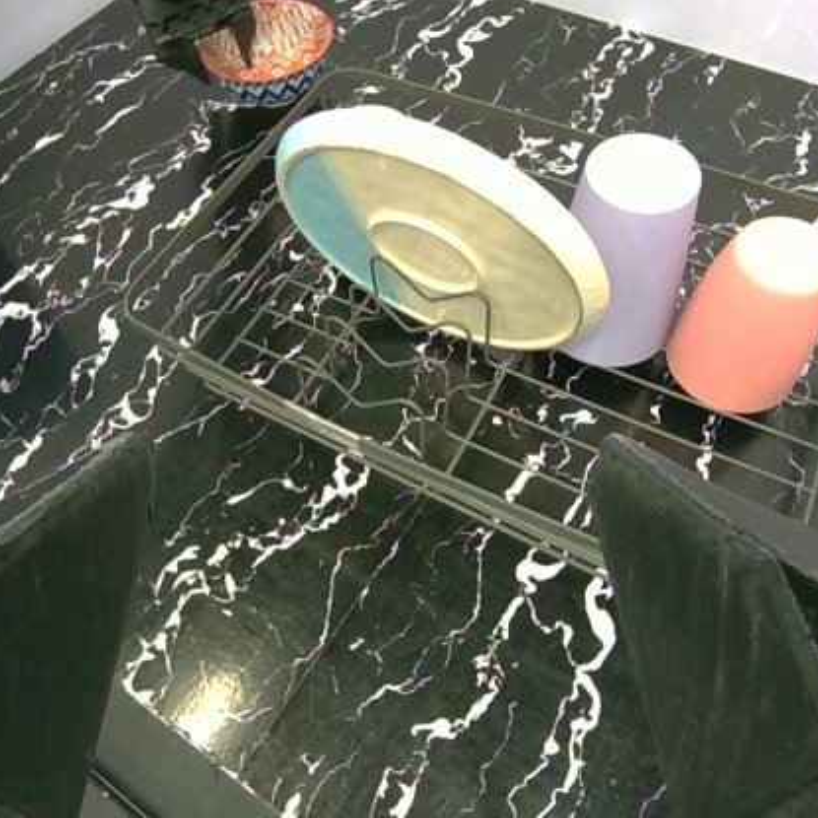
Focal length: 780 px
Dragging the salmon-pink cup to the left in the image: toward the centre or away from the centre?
Toward the centre
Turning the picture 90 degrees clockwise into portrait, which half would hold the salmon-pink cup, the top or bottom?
Bottom
